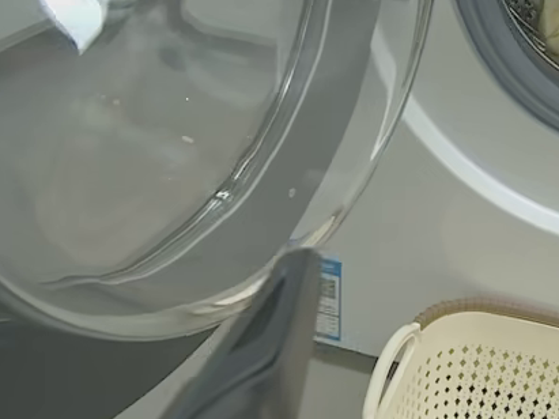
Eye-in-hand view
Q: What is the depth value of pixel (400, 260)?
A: ~59.7 cm
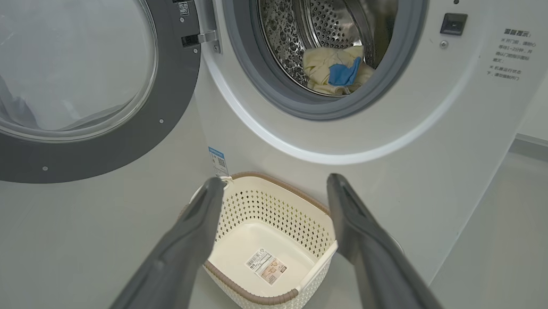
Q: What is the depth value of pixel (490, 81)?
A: ~25.8 cm
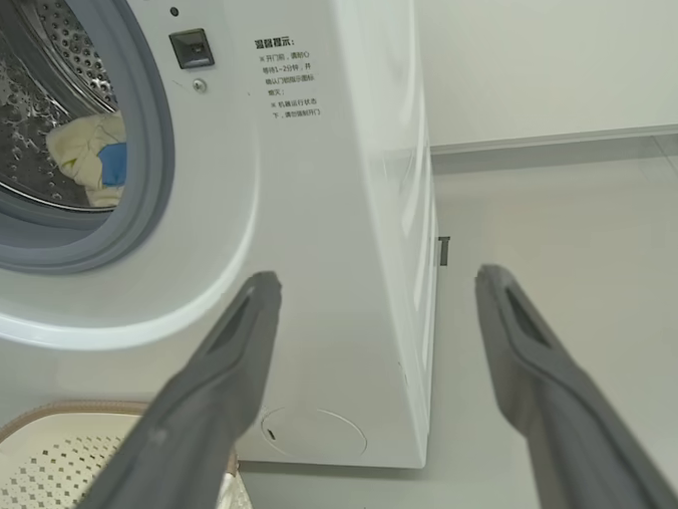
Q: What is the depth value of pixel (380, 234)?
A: ~33.1 cm
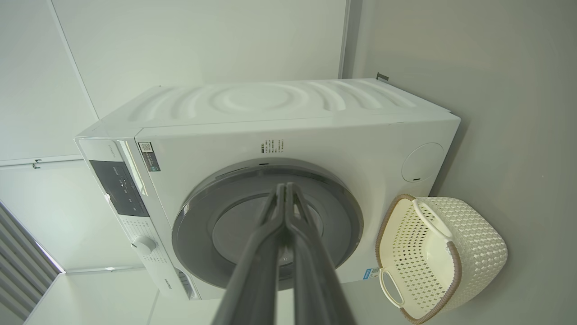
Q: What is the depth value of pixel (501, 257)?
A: ~35.7 cm
